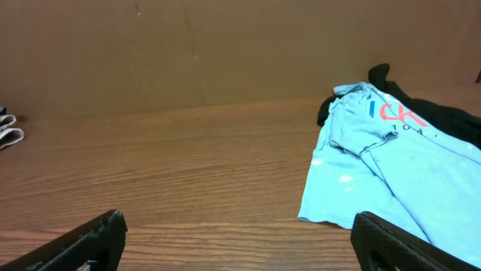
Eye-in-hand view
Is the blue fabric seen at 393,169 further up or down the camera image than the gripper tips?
Up.
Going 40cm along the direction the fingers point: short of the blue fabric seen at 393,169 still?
Nope.
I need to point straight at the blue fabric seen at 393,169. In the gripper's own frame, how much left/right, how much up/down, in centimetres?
21.0cm to the right and 10.9cm down.
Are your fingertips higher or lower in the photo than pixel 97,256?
Higher.
